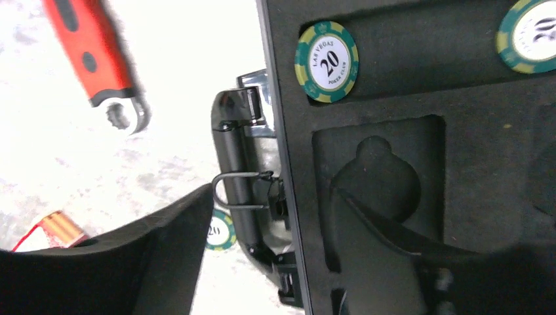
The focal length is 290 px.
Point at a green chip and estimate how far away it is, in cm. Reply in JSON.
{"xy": [327, 56], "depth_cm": 14.3}
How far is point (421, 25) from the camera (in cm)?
14.7
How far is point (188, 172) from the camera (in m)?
0.230
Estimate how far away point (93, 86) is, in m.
0.201
